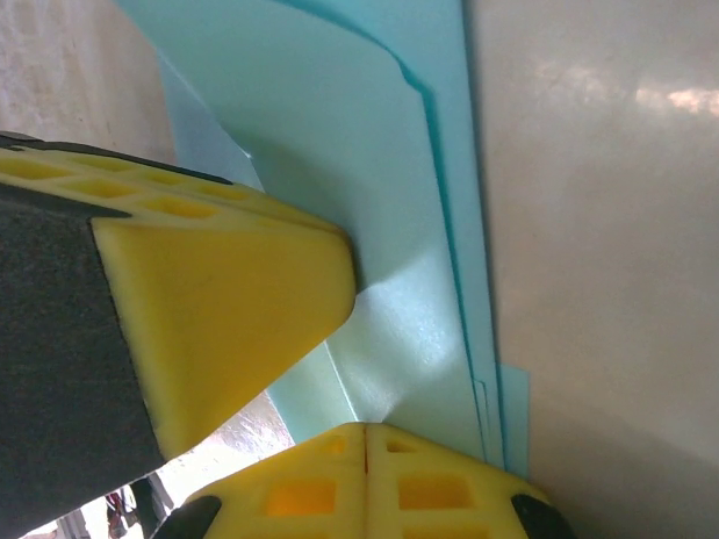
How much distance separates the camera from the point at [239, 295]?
66 millimetres
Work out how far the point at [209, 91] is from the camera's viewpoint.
105 millimetres
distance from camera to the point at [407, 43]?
63 millimetres
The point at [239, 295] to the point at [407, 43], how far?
42 millimetres
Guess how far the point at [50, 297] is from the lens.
55 millimetres
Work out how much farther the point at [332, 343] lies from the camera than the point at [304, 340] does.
21 millimetres
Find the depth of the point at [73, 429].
59 millimetres
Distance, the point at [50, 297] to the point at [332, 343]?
54 millimetres
